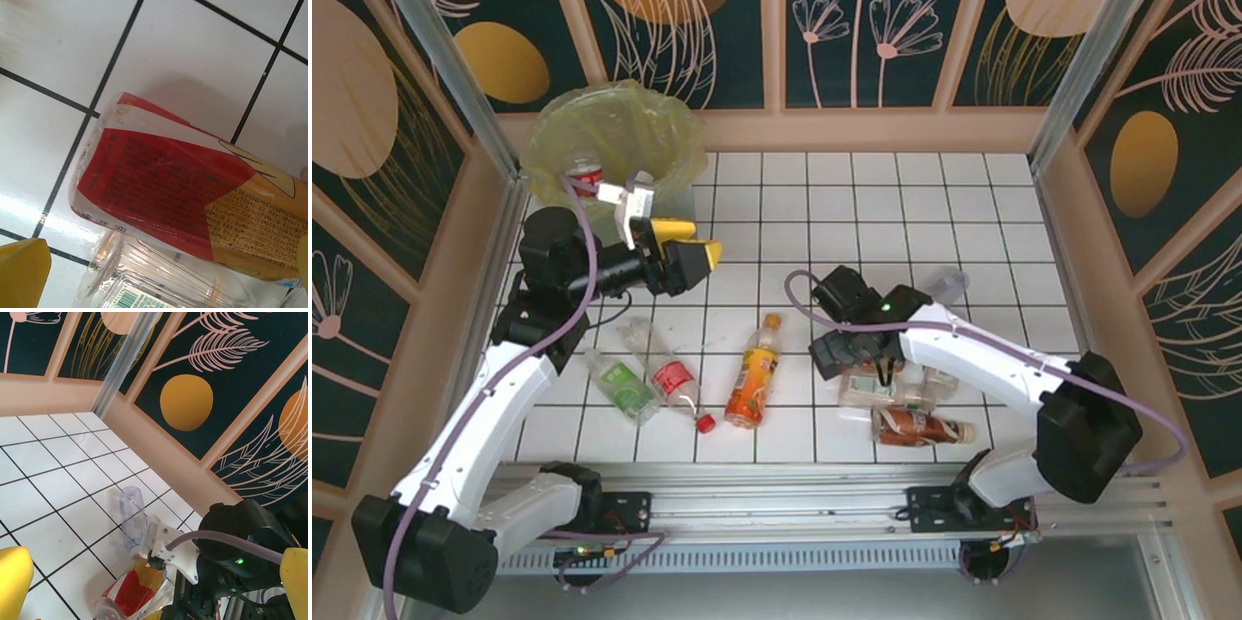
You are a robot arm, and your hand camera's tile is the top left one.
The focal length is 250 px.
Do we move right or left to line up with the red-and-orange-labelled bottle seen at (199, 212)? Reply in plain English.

I'd say right.

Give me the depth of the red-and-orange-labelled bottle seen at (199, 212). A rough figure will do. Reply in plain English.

Close to 4 inches.

